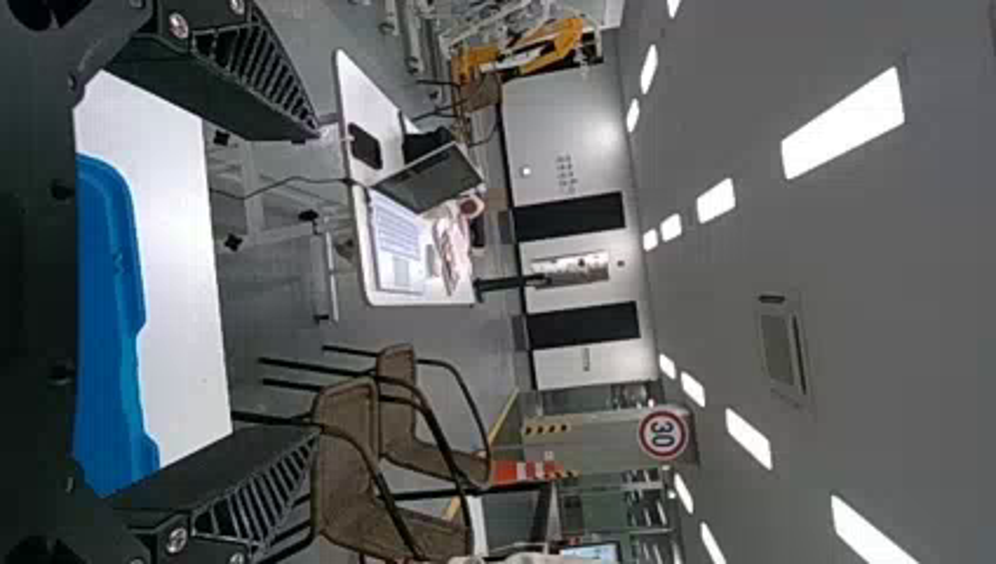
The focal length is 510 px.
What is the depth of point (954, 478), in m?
2.323
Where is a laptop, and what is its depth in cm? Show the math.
Location: (440, 175)
Edge pixels: (392, 199), (468, 161)
Span in pixels = √((468 − 392)² + (199 − 161)²) = 85 px
Physical span ≈ 21.9 cm
Distance from the camera = focal length × physical span ÷ span in pixels = 510 × 21.9 ÷ 85 = 131.4 cm
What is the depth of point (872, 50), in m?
2.505
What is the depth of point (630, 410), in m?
8.046
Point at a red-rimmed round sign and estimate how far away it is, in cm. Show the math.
Location: (661, 438)
Edge pixels: (640, 435), (687, 435)
Span in pixels = 687 − 640 = 47 px
Physical span ≈ 42.4 cm
Distance from the camera = focal length × physical span ÷ span in pixels = 510 × 42.4 ÷ 47 = 460.1 cm
